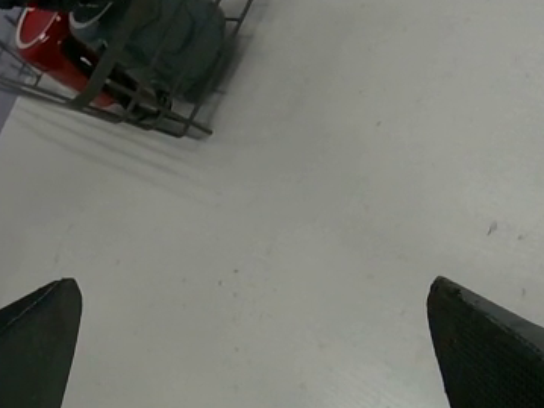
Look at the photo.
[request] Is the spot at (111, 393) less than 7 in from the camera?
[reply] no
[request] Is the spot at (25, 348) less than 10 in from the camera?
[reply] yes
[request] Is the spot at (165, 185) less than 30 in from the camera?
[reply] yes
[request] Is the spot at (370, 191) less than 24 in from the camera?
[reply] yes
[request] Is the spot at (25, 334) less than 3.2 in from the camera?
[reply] no
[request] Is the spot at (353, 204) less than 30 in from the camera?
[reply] yes
